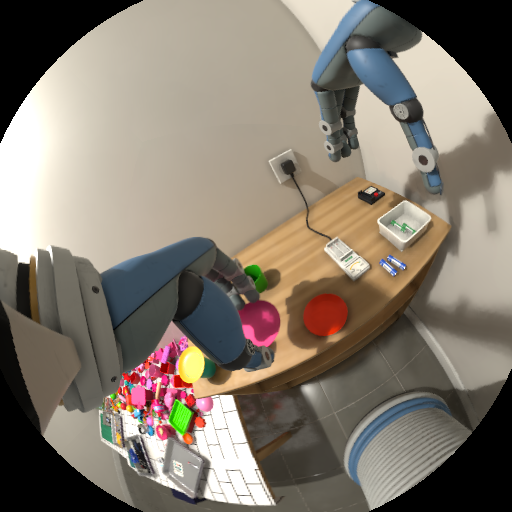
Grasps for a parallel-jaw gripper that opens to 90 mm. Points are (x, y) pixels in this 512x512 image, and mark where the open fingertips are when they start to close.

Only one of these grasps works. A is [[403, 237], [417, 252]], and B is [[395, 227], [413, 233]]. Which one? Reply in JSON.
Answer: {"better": "A", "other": "too_narrow"}

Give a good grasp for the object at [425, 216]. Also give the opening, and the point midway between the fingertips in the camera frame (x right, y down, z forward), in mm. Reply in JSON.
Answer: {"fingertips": [[400, 222], [416, 245]], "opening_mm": 85, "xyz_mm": [373, -55, 291]}

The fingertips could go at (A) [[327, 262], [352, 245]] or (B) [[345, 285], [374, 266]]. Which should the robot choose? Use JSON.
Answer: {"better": "A", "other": "off_balance"}

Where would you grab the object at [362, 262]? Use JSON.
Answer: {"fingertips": [[334, 267], [356, 250]]}

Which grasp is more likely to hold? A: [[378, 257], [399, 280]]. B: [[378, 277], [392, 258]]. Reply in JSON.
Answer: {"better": "A", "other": "blocked"}

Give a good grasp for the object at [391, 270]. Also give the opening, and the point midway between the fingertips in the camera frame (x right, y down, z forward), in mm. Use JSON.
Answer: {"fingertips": [[378, 260], [398, 277]], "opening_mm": 63, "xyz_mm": [287, 27, 286]}

